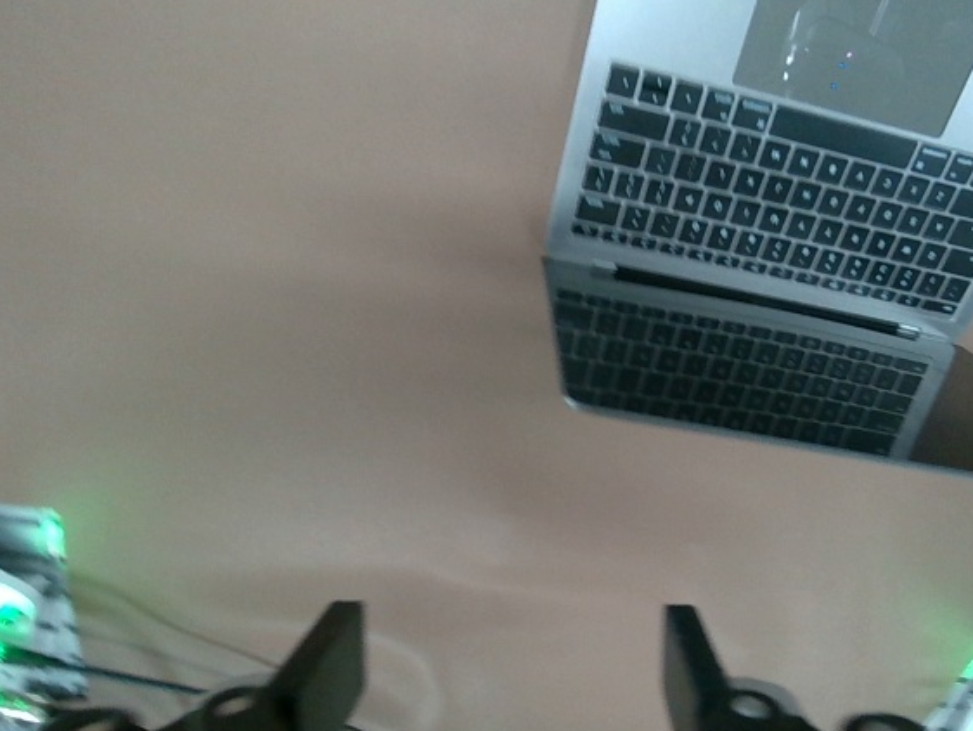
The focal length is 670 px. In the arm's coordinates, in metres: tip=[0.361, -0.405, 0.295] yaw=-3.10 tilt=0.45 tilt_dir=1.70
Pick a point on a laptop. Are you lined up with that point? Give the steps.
Laptop: at (818, 144)
Where the gripper would land: (515, 232)
Error right in the image: about 0.183 m
Error up in the image: about 0.047 m
Image right, in the arm's axes = (cos(yaw), sin(yaw)) = (cos(-3.10), sin(-3.10)) = (-0.999, -0.042)
Image up, in the arm's axes = (-sin(yaw), cos(yaw)) = (0.042, -0.999)
Move = error right * image right + error up * image up = 0.183 * (-0.999, -0.042) + 0.047 * (0.042, -0.999) = (-0.181, -0.055) m
Target = tip + move = (0.361, -0.405) + (-0.181, -0.055) = (0.180, -0.460) m
Length of the move = sqrt((-0.181)^2 + (-0.055)^2) = 0.189 m
Lined up (within 0.02 m)? 0.189 >= 0.02, so no
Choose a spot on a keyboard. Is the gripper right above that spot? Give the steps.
Keyboard: at (702, 174)
Where the gripper would land: (515, 232)
Error right in the image: about 0.114 m
Error up in the image: about 0.033 m
Image right, in the arm's axes = (cos(yaw), sin(yaw)) = (cos(-3.10), sin(-3.10)) = (-0.999, -0.042)
Image up, in the arm's axes = (-sin(yaw), cos(yaw)) = (0.042, -0.999)
Move = error right * image right + error up * image up = 0.114 * (-0.999, -0.042) + 0.033 * (0.042, -0.999) = (-0.113, -0.038) m
Target = tip + move = (0.361, -0.405) + (-0.113, -0.038) = (0.248, -0.443) m
Length of the move = sqrt((-0.113)^2 + (-0.038)^2) = 0.119 m
Lined up (within 0.02 m)? 0.119 >= 0.02, so no
